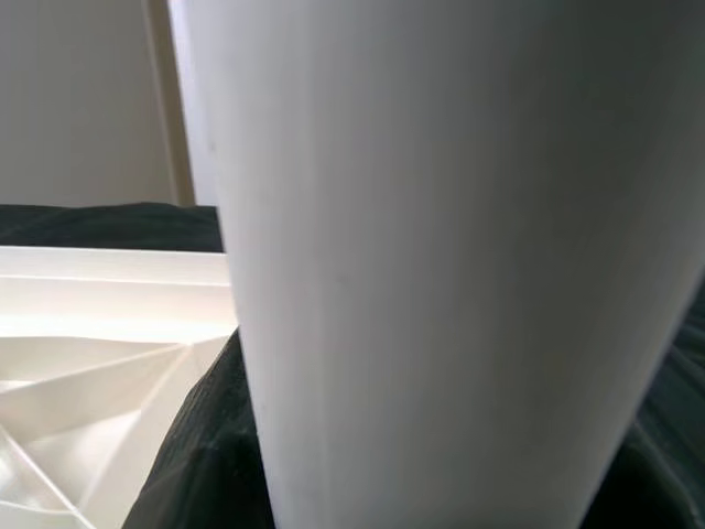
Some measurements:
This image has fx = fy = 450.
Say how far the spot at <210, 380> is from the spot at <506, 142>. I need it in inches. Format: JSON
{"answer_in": 2.2}
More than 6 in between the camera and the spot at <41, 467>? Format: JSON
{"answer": true}
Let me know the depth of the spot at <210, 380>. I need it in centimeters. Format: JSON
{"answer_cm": 7.0}
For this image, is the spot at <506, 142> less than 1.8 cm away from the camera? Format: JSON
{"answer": false}
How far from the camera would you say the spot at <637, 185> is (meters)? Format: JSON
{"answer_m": 0.045}
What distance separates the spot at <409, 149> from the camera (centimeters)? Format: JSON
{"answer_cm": 4.3}
